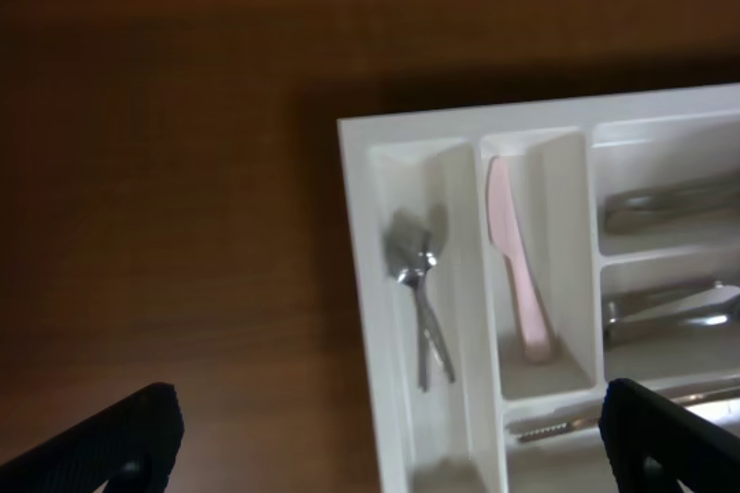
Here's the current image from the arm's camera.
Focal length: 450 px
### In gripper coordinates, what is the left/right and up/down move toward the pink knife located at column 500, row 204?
8.7 cm right and 5.7 cm down

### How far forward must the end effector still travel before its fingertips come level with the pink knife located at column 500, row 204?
27.3 cm

